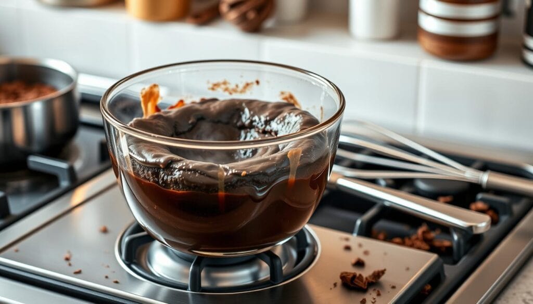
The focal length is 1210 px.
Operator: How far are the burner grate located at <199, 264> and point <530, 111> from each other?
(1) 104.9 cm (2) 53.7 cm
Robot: 2
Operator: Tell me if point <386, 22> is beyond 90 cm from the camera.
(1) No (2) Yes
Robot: 2
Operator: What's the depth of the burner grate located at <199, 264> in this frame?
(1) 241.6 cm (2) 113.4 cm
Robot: 2
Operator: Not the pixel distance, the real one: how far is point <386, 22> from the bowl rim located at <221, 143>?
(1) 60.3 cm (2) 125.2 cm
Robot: 1
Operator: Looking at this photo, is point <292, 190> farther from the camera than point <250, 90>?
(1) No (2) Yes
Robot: 1
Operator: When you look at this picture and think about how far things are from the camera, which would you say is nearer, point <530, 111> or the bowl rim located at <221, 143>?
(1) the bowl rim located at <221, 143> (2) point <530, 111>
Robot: 1
